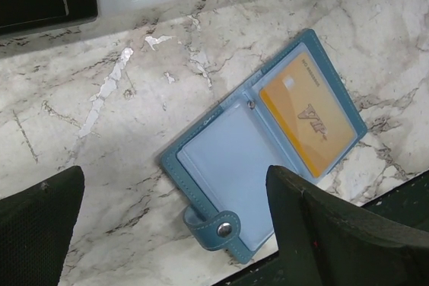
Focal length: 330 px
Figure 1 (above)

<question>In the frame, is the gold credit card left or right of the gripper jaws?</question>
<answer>right</answer>
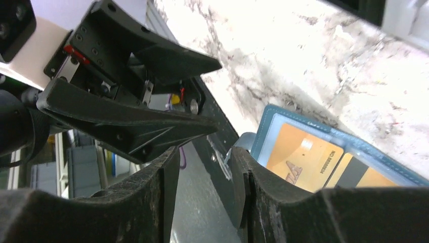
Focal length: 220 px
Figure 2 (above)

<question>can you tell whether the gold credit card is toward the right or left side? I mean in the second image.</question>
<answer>right</answer>
